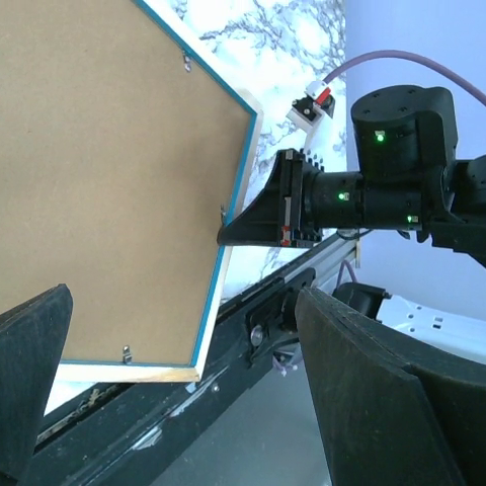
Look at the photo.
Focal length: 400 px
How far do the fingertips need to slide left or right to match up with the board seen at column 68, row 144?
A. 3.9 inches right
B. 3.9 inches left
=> B
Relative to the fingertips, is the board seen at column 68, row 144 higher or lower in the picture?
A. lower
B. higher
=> B
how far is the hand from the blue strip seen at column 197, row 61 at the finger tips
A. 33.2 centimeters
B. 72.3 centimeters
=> A
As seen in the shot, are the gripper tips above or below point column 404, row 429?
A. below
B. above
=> B
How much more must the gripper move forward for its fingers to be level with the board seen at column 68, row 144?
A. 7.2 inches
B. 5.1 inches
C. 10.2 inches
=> A
